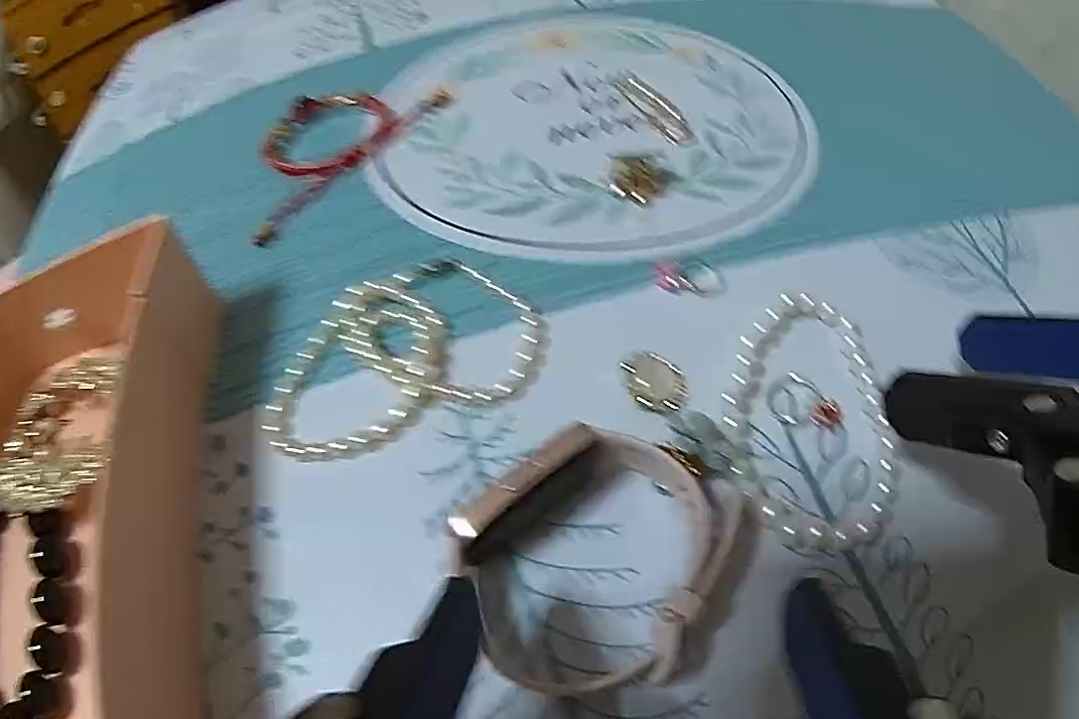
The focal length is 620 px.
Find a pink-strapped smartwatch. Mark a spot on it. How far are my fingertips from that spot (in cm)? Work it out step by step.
Where the fingertips would meet: at (624, 597), depth ≈ 13.1 cm
Pink-strapped smartwatch: at (575, 458), depth ≈ 15.2 cm
Ahead = object depth - fingertip depth = 15.2 - 13.1 = 2.1 cm
Right of the fingertips ≈ -1.2 cm
Down from the fingertips ≈ -2.9 cm
Straight-line distance = √(ahead² + right² + down²) = √(2.1² + (-1.2)² + (-2.9)²) = 3.8 cm
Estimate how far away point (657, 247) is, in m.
0.21
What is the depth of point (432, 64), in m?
0.27
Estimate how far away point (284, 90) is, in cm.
26.2
